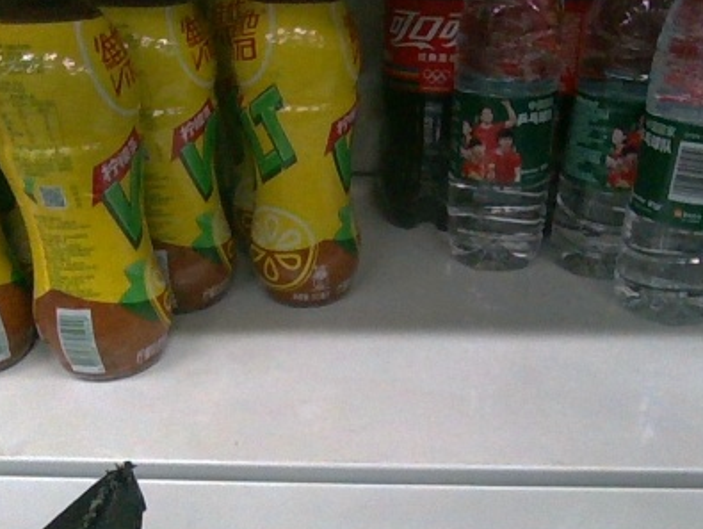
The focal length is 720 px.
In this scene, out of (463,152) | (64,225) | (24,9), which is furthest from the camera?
(463,152)

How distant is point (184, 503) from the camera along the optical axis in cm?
30.2

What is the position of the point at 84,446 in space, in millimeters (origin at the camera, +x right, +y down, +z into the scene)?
(-120, 82, 316)

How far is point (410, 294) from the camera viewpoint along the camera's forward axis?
448 millimetres

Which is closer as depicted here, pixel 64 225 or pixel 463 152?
pixel 64 225

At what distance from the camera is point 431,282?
18.25 inches

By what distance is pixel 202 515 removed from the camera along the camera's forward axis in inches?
11.91

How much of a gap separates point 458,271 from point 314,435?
0.631 ft

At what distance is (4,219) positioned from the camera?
366 mm

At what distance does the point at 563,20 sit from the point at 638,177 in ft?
0.341

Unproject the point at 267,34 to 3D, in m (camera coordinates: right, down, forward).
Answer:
(-0.041, -0.112, 0.363)

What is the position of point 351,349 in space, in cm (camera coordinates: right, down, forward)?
(0.0, 4.7, 39.0)

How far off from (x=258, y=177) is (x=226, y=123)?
0.036 metres

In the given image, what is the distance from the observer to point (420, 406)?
1.120 ft

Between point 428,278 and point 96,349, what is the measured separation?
21.5 cm

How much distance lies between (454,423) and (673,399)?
0.112 metres

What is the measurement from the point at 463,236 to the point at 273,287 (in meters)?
0.135

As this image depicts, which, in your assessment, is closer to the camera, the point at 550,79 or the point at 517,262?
the point at 550,79

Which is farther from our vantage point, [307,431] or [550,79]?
[550,79]

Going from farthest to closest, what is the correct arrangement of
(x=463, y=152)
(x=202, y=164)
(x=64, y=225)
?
(x=463, y=152), (x=202, y=164), (x=64, y=225)

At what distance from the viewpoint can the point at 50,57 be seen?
0.966ft

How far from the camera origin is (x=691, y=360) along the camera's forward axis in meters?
0.375

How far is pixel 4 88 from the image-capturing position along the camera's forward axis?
11.64 inches
